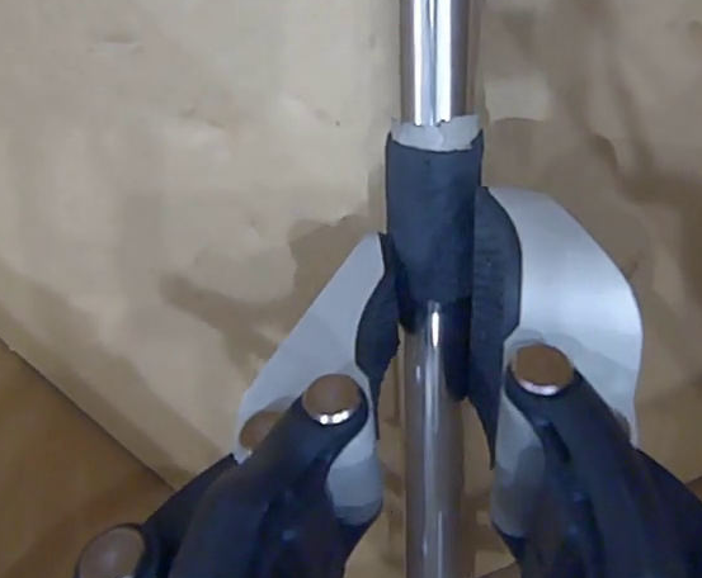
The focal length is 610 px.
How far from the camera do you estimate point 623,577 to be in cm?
6.6

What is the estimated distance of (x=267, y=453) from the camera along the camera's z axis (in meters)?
0.081

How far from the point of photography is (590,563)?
69mm

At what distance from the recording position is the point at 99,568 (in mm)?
78

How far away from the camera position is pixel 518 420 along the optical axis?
0.268ft

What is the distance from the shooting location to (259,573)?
0.238 feet

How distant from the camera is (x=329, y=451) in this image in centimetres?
8.1
